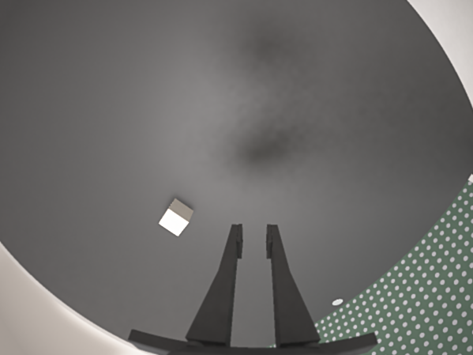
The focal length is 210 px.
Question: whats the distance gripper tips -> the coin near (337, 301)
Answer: That's about 279mm.

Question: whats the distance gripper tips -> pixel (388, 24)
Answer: That's about 222mm.

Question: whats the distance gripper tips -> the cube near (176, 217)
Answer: That's about 101mm.

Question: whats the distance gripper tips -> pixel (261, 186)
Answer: That's about 86mm.

